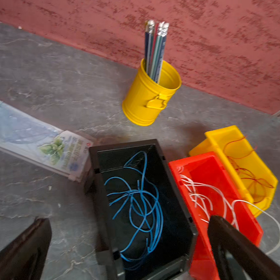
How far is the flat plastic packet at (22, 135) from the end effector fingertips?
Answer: Distance from the fingertips to the flat plastic packet at (22, 135): 26 cm.
